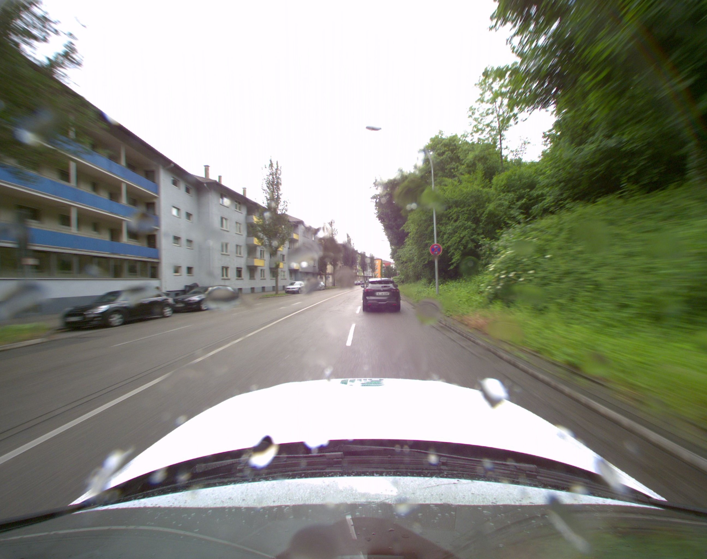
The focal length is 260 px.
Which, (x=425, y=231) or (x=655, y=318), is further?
(x=425, y=231)

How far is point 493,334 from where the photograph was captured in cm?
619

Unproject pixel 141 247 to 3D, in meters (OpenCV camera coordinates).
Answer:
(-16.26, -2.25, 19.86)

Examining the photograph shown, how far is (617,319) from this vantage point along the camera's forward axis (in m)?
4.64

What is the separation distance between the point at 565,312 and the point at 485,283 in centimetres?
309

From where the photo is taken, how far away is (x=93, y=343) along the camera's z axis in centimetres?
732

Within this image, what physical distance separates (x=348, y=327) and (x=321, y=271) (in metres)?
53.9

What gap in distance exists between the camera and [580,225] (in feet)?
29.7

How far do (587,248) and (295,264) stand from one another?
4529 centimetres

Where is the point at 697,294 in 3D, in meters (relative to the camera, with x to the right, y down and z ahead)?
(4.81, 0.24, 3.76)

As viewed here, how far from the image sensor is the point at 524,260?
28.4 ft

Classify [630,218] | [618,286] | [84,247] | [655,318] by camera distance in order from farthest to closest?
[84,247] > [630,218] > [618,286] > [655,318]

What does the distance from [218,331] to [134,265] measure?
1870 centimetres

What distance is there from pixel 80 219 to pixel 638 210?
2689 cm

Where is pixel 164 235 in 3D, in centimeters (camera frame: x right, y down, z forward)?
(-1639, -354, 2239)

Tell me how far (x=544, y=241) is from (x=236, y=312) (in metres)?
14.3

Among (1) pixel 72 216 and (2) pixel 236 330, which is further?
(1) pixel 72 216

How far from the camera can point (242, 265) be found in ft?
107

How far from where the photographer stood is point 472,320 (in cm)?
765

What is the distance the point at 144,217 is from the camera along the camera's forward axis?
66.5 feet

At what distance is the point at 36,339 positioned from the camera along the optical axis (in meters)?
7.64

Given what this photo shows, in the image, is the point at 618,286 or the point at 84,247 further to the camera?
the point at 84,247

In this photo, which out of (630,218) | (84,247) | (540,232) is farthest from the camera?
(84,247)
